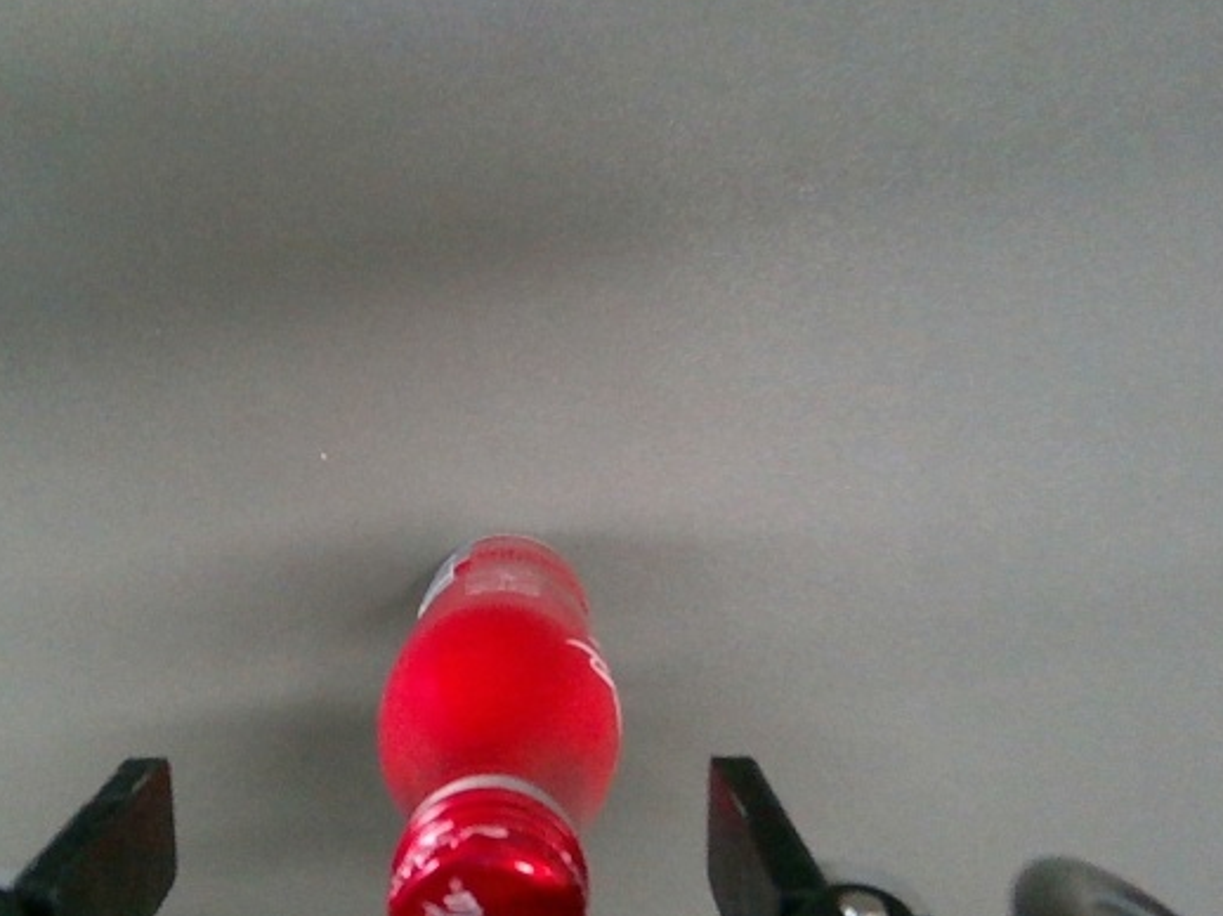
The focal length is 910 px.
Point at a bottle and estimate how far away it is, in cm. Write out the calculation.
Location: (501, 702)
Edge pixels: (388, 781), (607, 781)
Size in pixels = 607 - 388 = 219 px
Actual size ≈ 3.9 cm
Distance from the camera = focal length × actual size / size in pixels = 910 × 3.9 / 219 = 16.2 cm
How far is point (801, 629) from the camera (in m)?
0.29
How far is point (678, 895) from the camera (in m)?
0.30
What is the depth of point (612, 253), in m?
0.28
